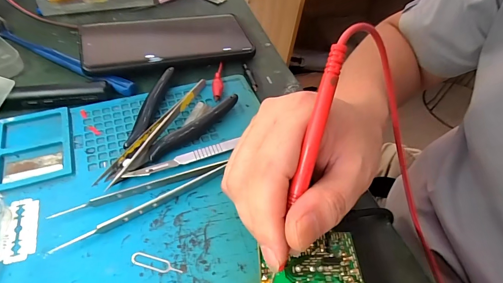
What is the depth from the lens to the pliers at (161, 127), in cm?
24.6
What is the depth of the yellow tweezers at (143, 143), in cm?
24.6
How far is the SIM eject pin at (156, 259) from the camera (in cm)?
18.8
